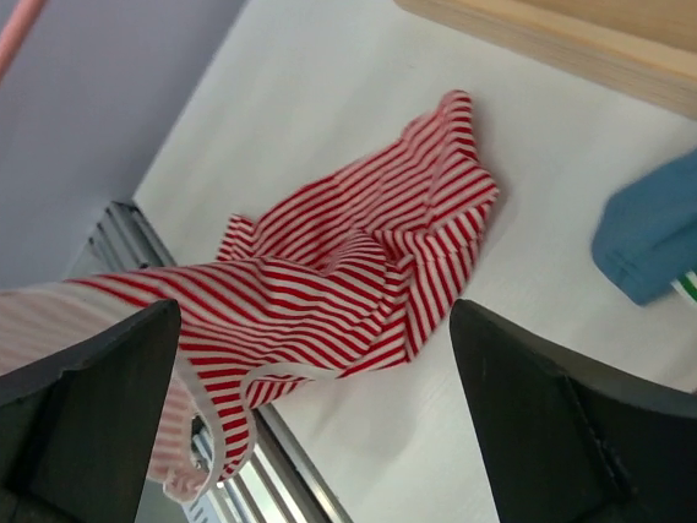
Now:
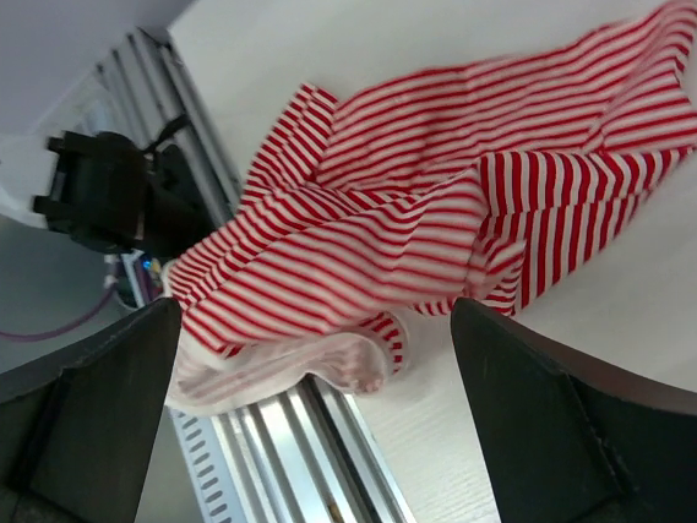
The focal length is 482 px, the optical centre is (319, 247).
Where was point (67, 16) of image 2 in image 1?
[55, 210]
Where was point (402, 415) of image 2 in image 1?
[352, 469]
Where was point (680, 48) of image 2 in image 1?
[461, 130]
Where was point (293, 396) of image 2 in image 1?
[272, 475]
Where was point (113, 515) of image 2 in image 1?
on the gripper
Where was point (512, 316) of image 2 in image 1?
[410, 363]
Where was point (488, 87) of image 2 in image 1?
[354, 186]
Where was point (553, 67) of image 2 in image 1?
[394, 159]
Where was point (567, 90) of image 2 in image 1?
[407, 173]
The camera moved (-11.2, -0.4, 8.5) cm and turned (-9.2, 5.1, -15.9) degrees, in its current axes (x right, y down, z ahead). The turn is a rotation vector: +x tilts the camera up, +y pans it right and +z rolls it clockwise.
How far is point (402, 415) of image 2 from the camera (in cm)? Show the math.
Match in image 1: (352, 469)
Lens distortion: small
Without the rotation = (352, 469) rotated by (9.2, -5.1, 15.9) degrees = (260, 377)
Parallax in x = 260 - 402 = -142 px
Pixels from centre = 260 - 319 = -59 px
Depth = (focal length * move right - pixels from centre * move ahead) / parallax = (482 * (-11.2) - (-59) * 8.5) / (-142) = (-5398.4 - (-501.5)) / (-142) = -4896.9 / (-142) = 34.5 cm
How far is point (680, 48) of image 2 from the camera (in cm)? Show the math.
Match in image 1: (461, 130)
Lens distortion: small
Without the rotation = (461, 130) rotated by (9.2, -5.1, 15.9) degrees = (459, 89)
Parallax in x = 459 - 680 = -221 px
Pixels from centre = 459 - 319 = 140 px
Depth = (focal length * move right - pixels from centre * move ahead) / parallax = (482 * (-11.2) - 140 * 8.5) / (-221) = (-5398.4 - 1190) / (-221) = -6588.4 / (-221) = 29.8 cm
